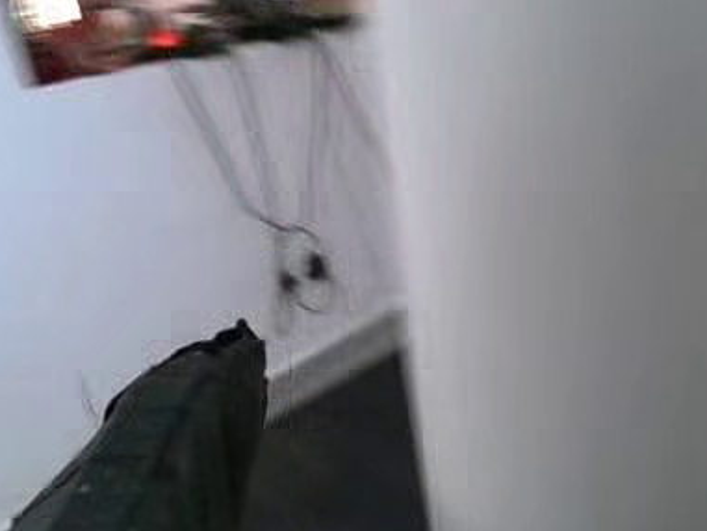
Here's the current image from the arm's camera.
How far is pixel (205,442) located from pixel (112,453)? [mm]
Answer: 9
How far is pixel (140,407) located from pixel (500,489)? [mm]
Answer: 39
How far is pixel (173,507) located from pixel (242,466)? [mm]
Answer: 21
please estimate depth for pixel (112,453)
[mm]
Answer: 72
